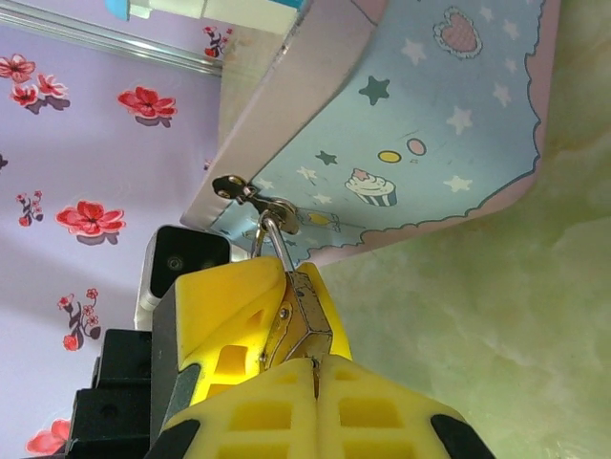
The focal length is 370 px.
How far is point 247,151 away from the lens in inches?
4.95

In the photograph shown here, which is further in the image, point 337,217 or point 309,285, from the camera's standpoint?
point 337,217

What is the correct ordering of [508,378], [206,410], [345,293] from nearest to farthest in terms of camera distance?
1. [206,410]
2. [508,378]
3. [345,293]

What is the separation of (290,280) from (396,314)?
0.409ft

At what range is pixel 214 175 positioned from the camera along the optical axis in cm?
14.4

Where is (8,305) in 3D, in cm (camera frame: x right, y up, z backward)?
(-53.3, -13.4, -65.3)

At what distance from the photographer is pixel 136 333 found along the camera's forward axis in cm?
15.9

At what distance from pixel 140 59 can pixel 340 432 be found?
3.054 feet

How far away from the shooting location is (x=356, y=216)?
14.7 cm

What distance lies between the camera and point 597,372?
0.122 m

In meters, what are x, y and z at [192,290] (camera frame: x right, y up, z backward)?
(-0.037, -0.019, -0.119)

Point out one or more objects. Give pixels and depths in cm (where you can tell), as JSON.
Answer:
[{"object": "small brass padlock", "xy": [306, 311], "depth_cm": 10.2}, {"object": "key", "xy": [316, 357]}]

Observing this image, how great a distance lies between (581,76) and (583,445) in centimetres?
12.9

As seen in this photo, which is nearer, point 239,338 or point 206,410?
point 206,410

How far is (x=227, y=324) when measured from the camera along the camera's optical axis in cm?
10.5

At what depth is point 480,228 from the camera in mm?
169

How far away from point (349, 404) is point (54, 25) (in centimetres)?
93.5

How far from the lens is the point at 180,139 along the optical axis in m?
0.825
